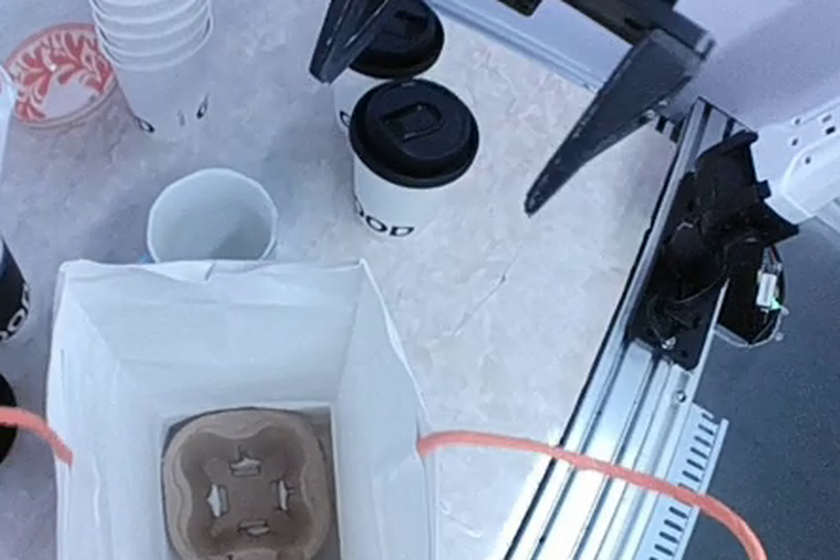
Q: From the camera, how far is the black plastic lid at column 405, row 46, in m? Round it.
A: approximately 0.46 metres
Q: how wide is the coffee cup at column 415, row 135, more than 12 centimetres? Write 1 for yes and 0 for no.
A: 0
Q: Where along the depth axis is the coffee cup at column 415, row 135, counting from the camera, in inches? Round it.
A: approximately 17 inches
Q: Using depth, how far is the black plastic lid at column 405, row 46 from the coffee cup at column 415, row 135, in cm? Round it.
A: approximately 8 centimetres
